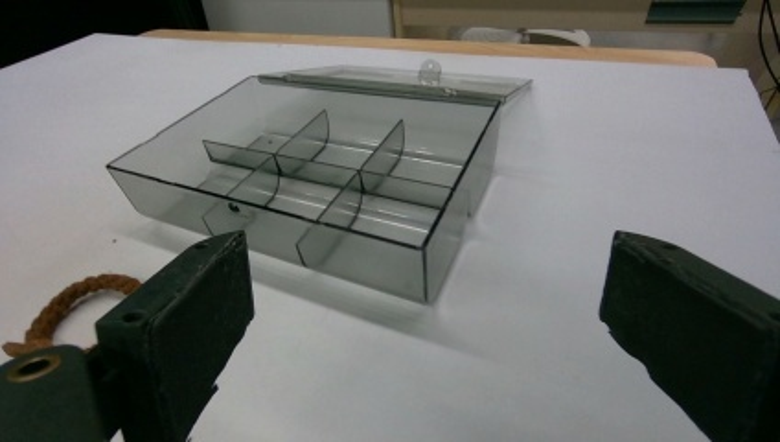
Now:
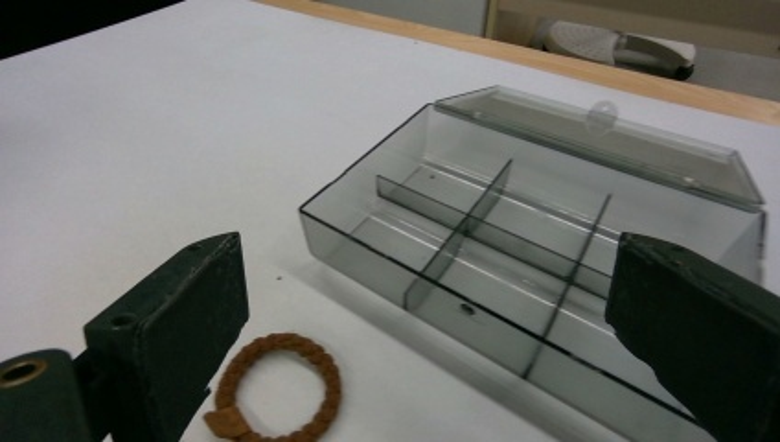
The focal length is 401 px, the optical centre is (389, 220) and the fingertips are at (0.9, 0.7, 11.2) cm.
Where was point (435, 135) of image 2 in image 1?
[267, 105]
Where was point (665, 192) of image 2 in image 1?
[434, 107]
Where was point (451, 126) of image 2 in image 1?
[282, 96]
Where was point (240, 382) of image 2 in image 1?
[59, 323]
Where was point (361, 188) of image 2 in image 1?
[189, 154]
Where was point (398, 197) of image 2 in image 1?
[236, 160]
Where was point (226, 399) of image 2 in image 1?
[37, 334]
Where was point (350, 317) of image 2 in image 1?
[172, 256]
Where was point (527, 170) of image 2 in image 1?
[343, 120]
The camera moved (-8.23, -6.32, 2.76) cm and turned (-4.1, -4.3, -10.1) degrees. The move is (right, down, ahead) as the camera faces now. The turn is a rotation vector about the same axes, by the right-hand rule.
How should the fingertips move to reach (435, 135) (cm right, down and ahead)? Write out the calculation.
Same point in image 1: (267, 105)
Lens distortion: small
With the camera's turn undone = (267, 105) rotated by (4.1, 4.3, 10.1) degrees = (321, 58)
Disparity in x = 321 - 435 = -114 px
Pixels from centre = 321 - 389 = -68 px
Depth = (focal length * move right - pixels from centre * move ahead) / disparity = (401 * (-8.23) - (-68) * 2.76) / (-114) = (-3300.23 - (-187.68)) / (-114) = -3112.55 / (-114) = 27.3 cm
Right of the camera = (x - centre x) * depth / focal length = (435 - 389) * 27.3 / 401 = 3.1 cm
Down from the camera = (y - centre y) * depth / focal length = (135 - 220) * 27.3 / 401 = -5.8 cm
Offset = (right, down, depth) - fingertips = (3.1, -5.8, 27.3) - (0.9, 0.7, 11.2) = (2.2, -6.5, 16.1) cm
Is that point where the fingertips would close? no
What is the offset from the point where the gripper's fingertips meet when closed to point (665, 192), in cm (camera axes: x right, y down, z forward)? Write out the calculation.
Same point in image 1: (434, 107)
Lens distortion: small
With the camera's turn undone = (434, 107) rotated by (4.1, 4.3, 10.1) degrees = (489, 87)
Disparity in x = 489 - 665 = -176 px
Pixels from centre = 489 - 389 = 100 px
Depth = (focal length * move right - pixels from centre * move ahead) / disparity = (401 * (-8.23) - 100 * 2.76) / (-176) = (-3300.23 - 276) / (-176) = -3576.23 / (-176) = 20.3 cm
Right of the camera = (x - centre x) * depth / focal length = (665 - 389) * 20.3 / 401 = 14.0 cm
Down from the camera = (y - centre y) * depth / focal length = (192 - 220) * 20.3 / 401 = -1.4 cm
Offset = (right, down, depth) - fingertips = (14.0, -1.4, 20.3) - (0.9, 0.7, 11.2) = (13.1, -2.1, 9.1) cm
Is that point where the fingertips would close? no
